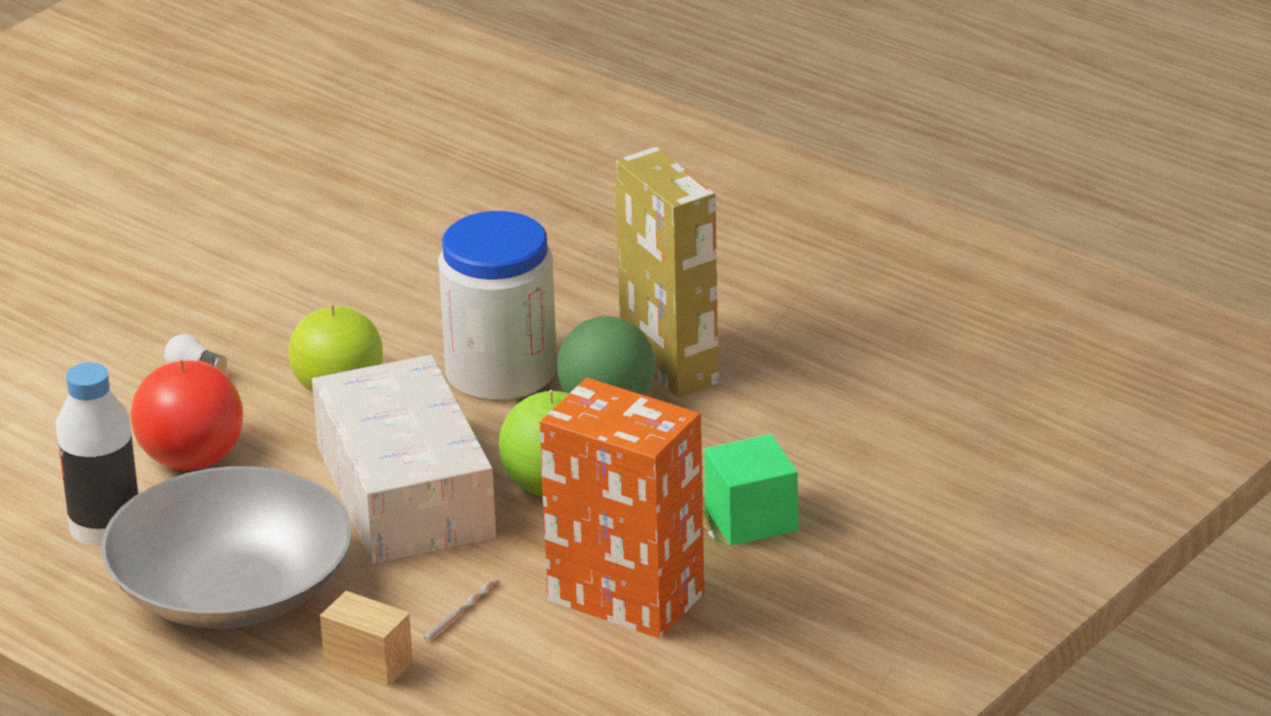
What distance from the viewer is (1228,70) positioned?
4757mm

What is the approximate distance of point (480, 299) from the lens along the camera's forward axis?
2892 millimetres

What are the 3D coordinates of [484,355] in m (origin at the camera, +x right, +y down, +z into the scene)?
(-0.114, -0.002, 2.919)

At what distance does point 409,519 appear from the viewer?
276.4 cm

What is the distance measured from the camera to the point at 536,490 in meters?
2.814

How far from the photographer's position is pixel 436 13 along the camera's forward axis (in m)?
3.474

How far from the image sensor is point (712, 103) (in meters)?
4.721

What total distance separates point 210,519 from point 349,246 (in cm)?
40.9

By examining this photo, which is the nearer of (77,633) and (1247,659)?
(77,633)

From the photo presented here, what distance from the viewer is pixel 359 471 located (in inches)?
108.81

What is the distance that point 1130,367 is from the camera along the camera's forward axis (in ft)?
9.727

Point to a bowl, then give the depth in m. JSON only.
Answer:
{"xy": [226, 545], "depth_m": 2.791}

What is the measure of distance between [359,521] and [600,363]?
0.225 meters

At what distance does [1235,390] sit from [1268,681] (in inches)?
34.41

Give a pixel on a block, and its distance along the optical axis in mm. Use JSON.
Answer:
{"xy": [366, 639], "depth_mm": 2642}

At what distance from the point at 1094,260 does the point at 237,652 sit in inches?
31.95

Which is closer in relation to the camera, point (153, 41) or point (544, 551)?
point (544, 551)

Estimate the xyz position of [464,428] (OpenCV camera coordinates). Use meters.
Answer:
(-0.124, 0.051, 2.806)
